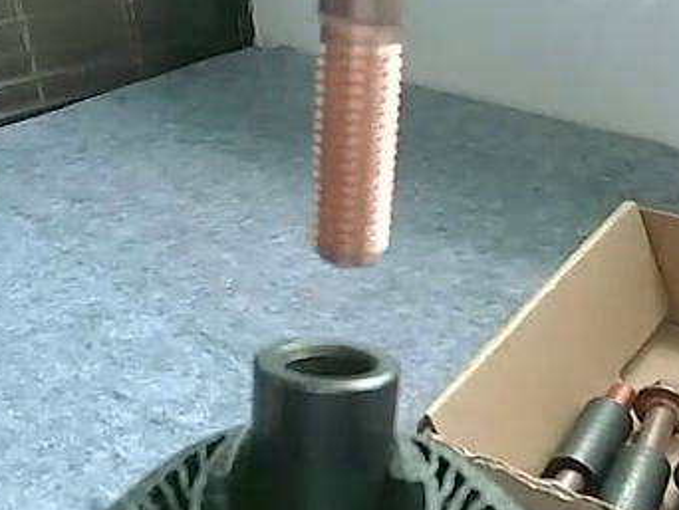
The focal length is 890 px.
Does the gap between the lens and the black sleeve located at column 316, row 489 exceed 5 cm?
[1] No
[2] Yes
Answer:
[2]
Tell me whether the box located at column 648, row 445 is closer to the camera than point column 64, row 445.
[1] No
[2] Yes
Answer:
[2]
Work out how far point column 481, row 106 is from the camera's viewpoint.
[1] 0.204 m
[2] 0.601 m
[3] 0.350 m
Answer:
[2]
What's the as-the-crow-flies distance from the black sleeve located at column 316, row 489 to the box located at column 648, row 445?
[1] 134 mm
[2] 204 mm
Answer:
[2]
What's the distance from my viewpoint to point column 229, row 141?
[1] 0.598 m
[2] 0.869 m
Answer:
[1]
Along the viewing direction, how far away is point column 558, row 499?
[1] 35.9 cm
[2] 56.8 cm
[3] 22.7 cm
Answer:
[3]
